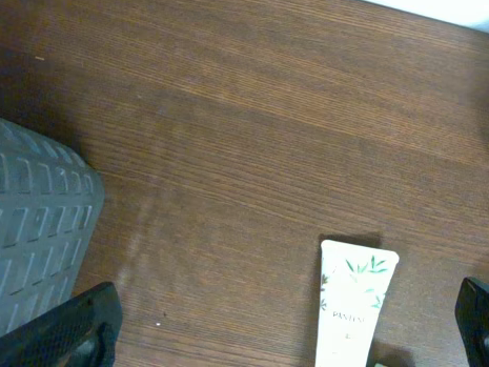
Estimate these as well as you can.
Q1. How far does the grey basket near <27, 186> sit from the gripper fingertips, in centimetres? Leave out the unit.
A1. 20.7

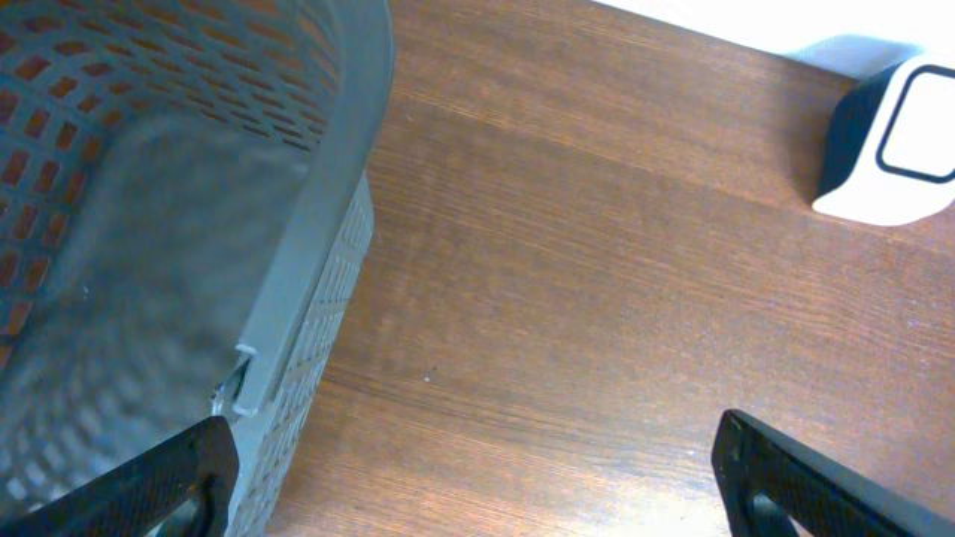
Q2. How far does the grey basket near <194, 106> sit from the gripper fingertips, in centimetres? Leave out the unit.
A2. 41.6

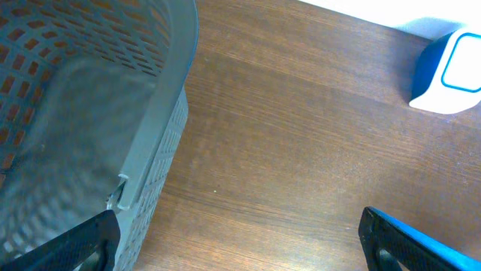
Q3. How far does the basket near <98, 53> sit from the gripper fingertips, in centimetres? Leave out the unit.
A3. 41.6

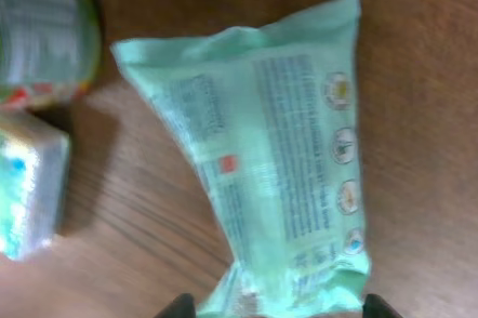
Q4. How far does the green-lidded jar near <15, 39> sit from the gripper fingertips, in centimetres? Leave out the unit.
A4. 12.2

